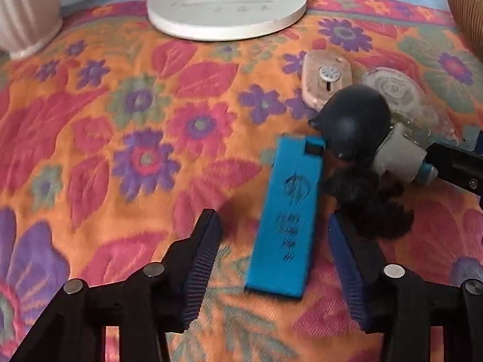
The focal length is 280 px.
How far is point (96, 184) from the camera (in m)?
0.129
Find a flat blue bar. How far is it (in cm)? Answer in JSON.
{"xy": [290, 218], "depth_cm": 11.9}
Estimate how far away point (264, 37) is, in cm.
22.2
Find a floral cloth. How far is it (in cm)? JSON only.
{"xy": [46, 159], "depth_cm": 13.3}
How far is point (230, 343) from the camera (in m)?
0.093
